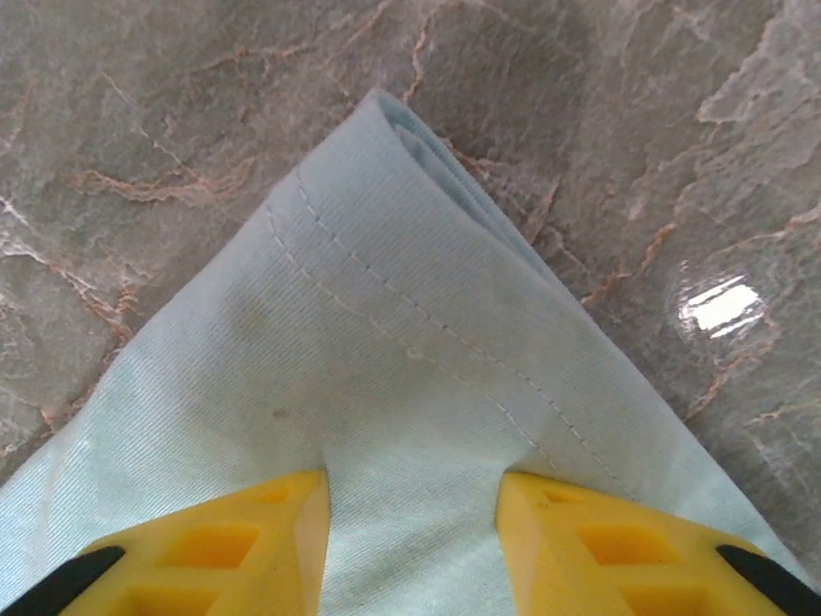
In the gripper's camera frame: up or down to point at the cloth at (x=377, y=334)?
Camera frame says up.
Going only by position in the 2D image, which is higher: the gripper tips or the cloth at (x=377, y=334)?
The cloth at (x=377, y=334) is higher in the 2D image.
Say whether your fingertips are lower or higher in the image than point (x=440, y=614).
In the image, the fingertips appear higher than point (x=440, y=614).
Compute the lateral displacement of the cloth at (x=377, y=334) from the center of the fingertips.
Just about 0.006 m to the left.
